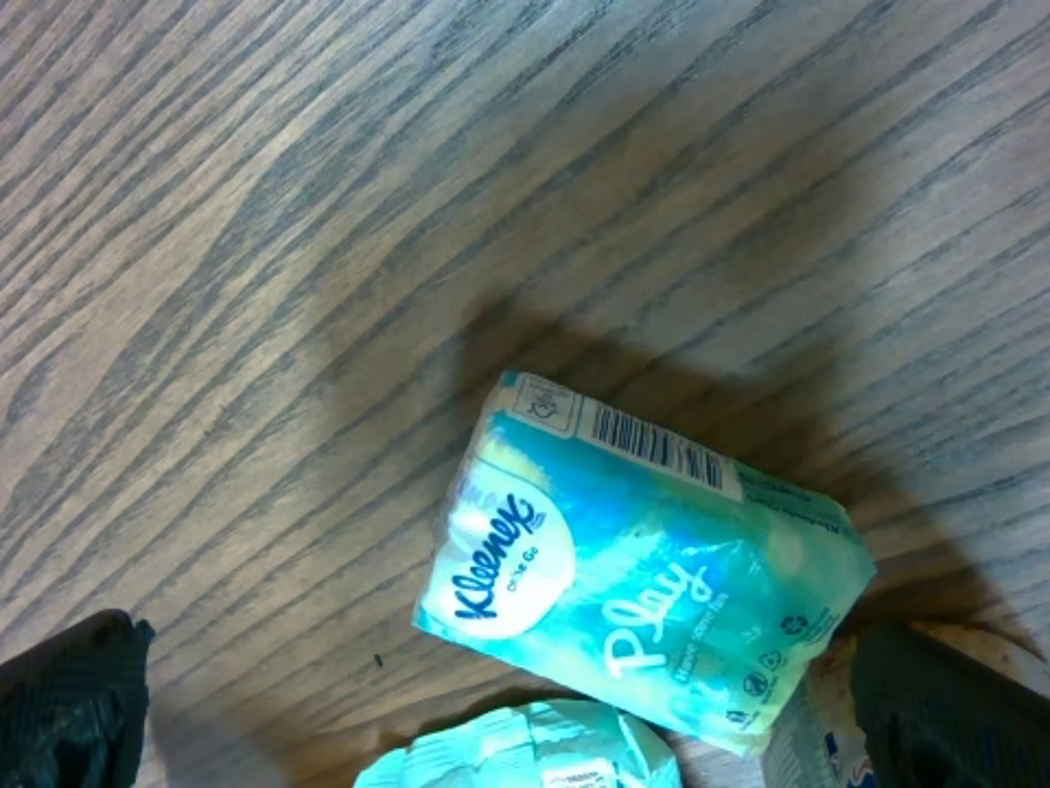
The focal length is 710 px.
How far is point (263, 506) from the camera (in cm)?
17.0
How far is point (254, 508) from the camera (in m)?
0.170
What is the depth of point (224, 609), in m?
0.185
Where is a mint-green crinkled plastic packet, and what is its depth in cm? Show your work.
Pixel: (646, 572)
Edges: (450, 491), (822, 645)
Apparent span = sqrt((822 - 450)^2 + (645 - 491)^2) = 403 px
Real span: about 7.4 cm
Distance = focal length * real span / apparent span = 710 * 7.4 / 403 = 13.0 cm
